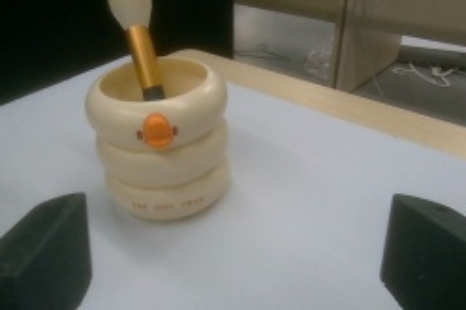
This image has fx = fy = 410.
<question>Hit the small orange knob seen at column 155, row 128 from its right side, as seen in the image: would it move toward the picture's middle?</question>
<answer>no</answer>
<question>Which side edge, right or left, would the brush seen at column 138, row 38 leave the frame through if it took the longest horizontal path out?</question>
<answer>right</answer>
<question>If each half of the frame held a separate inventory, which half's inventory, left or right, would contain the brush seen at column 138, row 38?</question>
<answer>left</answer>
